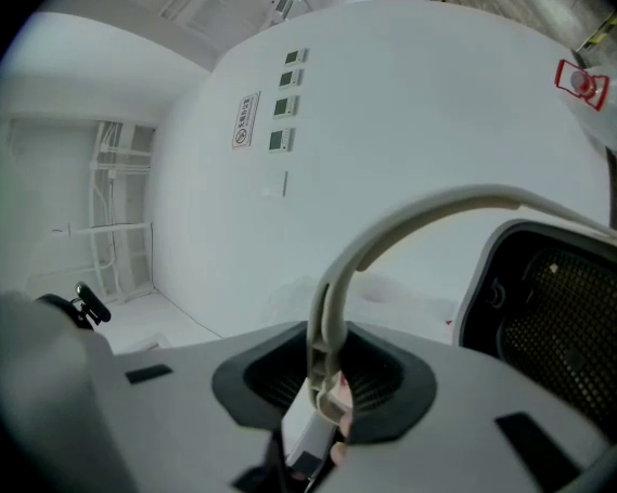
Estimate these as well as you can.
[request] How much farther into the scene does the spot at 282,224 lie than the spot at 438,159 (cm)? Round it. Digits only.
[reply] 23
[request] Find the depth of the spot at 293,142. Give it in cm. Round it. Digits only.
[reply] 46
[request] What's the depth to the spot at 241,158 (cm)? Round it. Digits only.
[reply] 56
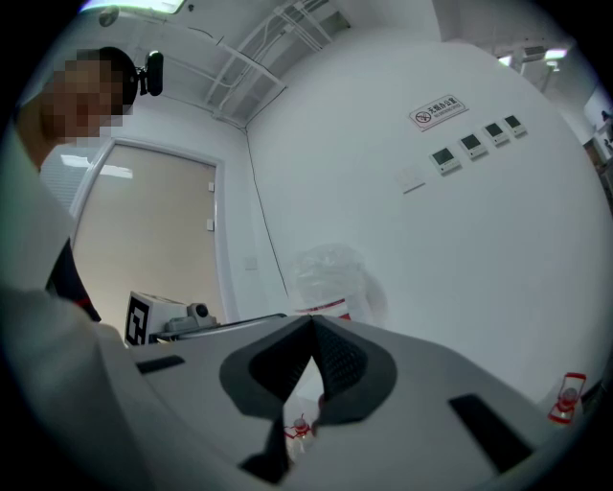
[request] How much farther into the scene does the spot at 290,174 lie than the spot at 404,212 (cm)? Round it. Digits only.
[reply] 36
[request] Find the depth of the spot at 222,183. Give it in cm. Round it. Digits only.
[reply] 99
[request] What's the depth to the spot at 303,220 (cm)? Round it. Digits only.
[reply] 72
